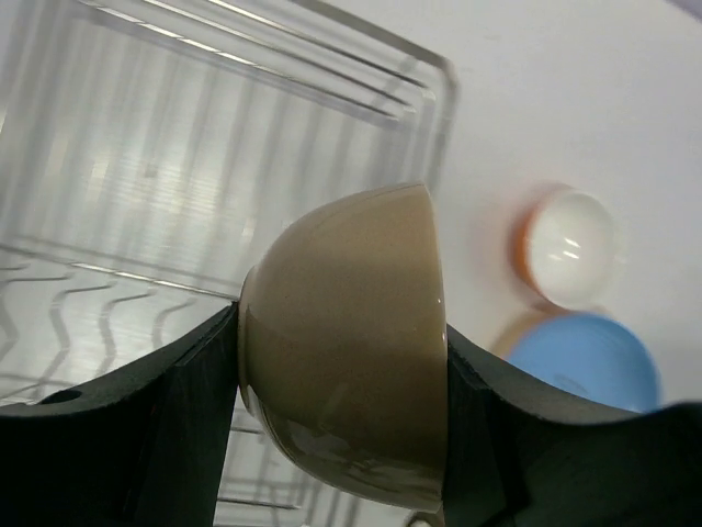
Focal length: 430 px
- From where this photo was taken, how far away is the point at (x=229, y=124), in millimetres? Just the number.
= 378
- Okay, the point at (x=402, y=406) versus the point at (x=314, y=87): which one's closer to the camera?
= point at (x=402, y=406)
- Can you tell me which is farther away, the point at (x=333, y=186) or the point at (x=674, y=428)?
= point at (x=333, y=186)
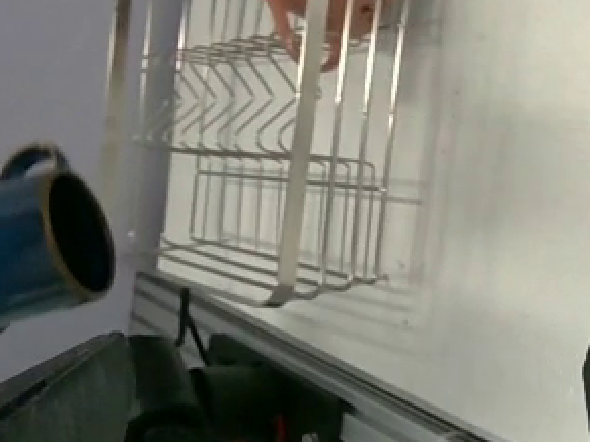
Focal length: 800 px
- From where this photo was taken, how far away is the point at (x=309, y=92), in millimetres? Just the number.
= 467
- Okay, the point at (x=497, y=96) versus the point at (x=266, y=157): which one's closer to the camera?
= point at (x=497, y=96)
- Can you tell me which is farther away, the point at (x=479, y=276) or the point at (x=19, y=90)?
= point at (x=19, y=90)
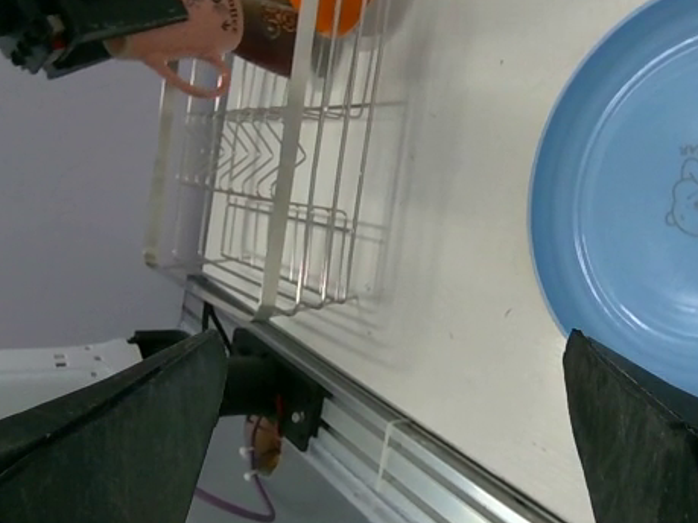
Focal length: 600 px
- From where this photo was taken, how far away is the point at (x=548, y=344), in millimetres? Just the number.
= 371
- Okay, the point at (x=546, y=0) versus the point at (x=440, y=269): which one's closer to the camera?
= point at (x=546, y=0)
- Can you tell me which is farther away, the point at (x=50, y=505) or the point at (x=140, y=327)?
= point at (x=140, y=327)
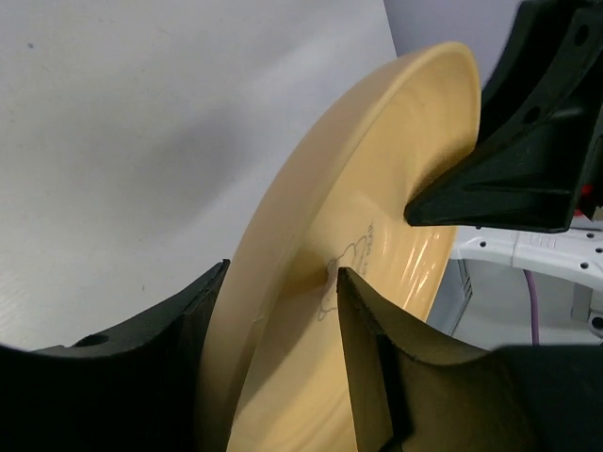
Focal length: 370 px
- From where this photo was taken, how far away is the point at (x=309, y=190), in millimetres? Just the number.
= 89
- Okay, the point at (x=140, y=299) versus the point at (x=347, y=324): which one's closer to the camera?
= point at (x=347, y=324)
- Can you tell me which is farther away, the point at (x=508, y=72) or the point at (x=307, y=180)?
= point at (x=508, y=72)
